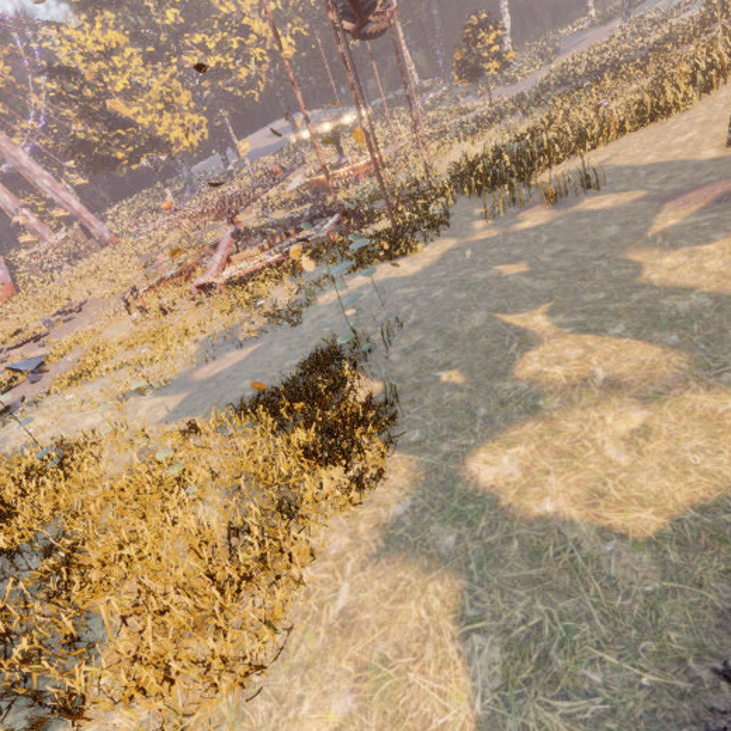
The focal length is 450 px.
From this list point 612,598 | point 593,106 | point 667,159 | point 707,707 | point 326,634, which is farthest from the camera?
point 593,106

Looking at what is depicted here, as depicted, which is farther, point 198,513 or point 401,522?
point 198,513

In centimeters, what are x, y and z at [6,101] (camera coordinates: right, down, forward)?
(-5286, -3892, 7188)

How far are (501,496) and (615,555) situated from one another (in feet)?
4.76

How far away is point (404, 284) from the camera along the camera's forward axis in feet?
43.8

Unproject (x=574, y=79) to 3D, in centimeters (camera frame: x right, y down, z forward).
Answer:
(1625, -2212, 3432)

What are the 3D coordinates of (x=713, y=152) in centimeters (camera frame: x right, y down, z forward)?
(1037, -633, 1282)

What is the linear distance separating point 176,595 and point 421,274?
10.3m

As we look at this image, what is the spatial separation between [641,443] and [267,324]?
12.6 metres

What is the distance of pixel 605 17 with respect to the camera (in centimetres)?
5378

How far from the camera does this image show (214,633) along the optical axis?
537 cm

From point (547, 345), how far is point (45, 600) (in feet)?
28.3

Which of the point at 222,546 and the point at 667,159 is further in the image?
the point at 667,159

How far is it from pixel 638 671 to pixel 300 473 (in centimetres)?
509

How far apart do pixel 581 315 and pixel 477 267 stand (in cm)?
446

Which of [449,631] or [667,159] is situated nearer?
[449,631]

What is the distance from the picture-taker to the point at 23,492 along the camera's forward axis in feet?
31.6

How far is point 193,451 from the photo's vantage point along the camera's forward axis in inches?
342

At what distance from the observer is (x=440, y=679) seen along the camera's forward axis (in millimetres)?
4086

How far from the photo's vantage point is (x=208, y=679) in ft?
15.7

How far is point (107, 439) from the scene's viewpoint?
36.8 feet

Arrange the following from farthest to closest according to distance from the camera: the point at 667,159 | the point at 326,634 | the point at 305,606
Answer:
1. the point at 667,159
2. the point at 305,606
3. the point at 326,634

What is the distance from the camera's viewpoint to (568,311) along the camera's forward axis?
8728 mm
